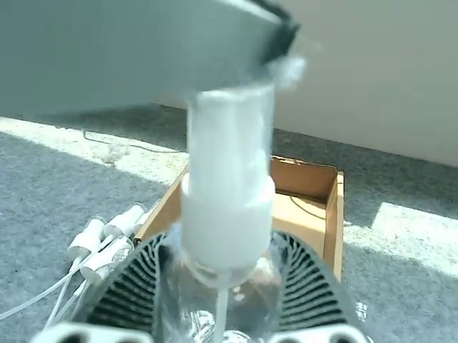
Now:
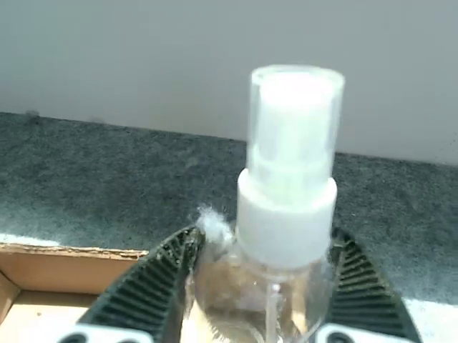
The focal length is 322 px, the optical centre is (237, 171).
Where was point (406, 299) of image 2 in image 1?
[395, 204]
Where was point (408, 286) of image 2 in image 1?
[398, 201]
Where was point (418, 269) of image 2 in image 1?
[405, 196]
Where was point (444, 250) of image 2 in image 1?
[422, 193]
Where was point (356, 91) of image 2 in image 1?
[381, 112]
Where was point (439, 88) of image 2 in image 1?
[425, 114]
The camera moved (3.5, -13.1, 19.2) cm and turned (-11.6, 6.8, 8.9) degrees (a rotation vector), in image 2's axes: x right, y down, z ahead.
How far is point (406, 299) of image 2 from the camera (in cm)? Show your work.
In image 1: (395, 204)
Lens distortion: small
Corrected for the turn = (395, 204) rotated by (11.6, -6.8, -8.9) degrees = (349, 118)
Shift in y = 118 - 299 = -181 px
Pixels from centre = 118 - 171 = -53 px
Depth = (focal length * move down - pixels from centre * move ahead) / shift = (322 * (-13.1) - (-53) * 19.2) / (-181) = (-4218.2 - (-1017.6)) / (-181) = -3200.6 / (-181) = 17.7 cm
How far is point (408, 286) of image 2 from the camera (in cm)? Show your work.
In image 1: (398, 201)
Lens distortion: small
Corrected for the turn = (398, 201) rotated by (11.6, -6.8, -8.9) degrees = (352, 114)
Shift in y = 114 - 286 = -172 px
Pixels from centre = 114 - 171 = -57 px
Depth = (focal length * move down - pixels from centre * move ahead) / shift = (322 * (-13.1) - (-57) * 19.2) / (-172) = (-4218.2 - (-1094.4)) / (-172) = -3123.8 / (-172) = 18.2 cm
